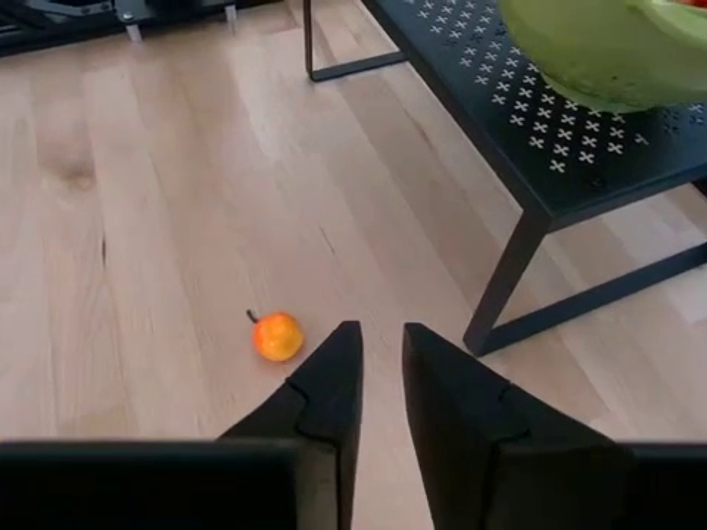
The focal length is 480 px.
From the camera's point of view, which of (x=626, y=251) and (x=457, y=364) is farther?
(x=626, y=251)

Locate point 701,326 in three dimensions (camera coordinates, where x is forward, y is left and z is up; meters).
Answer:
(0.345, -0.248, -0.043)

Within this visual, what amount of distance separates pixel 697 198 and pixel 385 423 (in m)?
0.331

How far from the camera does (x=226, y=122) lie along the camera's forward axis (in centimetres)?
44.1

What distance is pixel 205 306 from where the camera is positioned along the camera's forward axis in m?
0.339

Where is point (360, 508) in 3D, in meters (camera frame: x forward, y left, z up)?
(0.274, -0.004, -0.140)

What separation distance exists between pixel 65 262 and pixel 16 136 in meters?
0.162

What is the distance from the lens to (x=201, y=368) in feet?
1.031

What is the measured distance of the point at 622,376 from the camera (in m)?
0.323

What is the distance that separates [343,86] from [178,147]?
172 mm

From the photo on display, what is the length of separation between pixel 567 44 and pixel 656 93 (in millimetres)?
39

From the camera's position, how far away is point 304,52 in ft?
1.651

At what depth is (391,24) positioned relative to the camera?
27.5 centimetres

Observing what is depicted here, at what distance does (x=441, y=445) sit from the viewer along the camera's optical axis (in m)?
0.079

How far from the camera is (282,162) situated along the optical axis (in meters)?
0.417

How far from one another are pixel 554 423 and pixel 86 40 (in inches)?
23.64

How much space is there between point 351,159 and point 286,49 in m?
0.175

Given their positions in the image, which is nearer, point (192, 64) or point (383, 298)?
point (383, 298)

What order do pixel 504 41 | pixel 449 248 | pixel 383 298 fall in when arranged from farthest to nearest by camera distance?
1. pixel 449 248
2. pixel 383 298
3. pixel 504 41

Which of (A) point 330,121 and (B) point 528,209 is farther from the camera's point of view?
(A) point 330,121

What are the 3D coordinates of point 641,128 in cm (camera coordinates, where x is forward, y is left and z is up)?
(22.8, -13.6, 6.4)

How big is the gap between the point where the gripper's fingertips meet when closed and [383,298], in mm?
239

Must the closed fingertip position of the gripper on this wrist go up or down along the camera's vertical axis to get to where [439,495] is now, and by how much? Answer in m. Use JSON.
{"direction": "down", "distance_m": 0.020}

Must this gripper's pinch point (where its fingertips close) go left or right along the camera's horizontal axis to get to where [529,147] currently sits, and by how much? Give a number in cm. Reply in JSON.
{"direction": "right", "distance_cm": 7.2}

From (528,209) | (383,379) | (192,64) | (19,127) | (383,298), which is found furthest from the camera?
(192,64)

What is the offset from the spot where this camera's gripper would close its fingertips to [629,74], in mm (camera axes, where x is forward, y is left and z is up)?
(67, -93, 88)

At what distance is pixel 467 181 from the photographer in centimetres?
41.1
